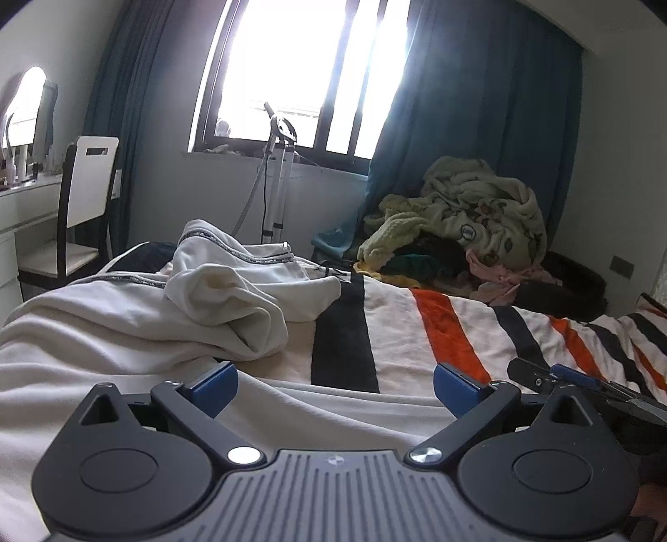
Prompt: Tell me the distance from the viewpoint to the spot at pixel column 484, row 162. Use m.
Response: about 1.49 m

Prompt: how far away is the spot at pixel column 376, row 66 from the camera in this shot
Use m.
Response: about 1.50 m

Prompt: Looking at this photo, what's the depth of the spot at pixel column 146, row 281, in m?
Response: about 0.42 m

Prompt: How far would I have to move to get from the spot at pixel column 497, row 81 to the spot at pixel column 484, row 162 in a straight line, in m?
Response: about 0.59 m

Prompt: Camera-to-spot at pixel column 497, row 81 range, in m?
Response: about 1.39 m

Prompt: the depth at the spot at pixel column 489, row 46, in m?
Response: about 1.28 m

Prompt: Need depth of the spot at pixel column 403, row 29 from the camera. Use m.
Response: about 1.37 m

Prompt: What's the distance from my viewpoint to the spot at pixel column 434, row 91, in m?
Response: about 1.40 m

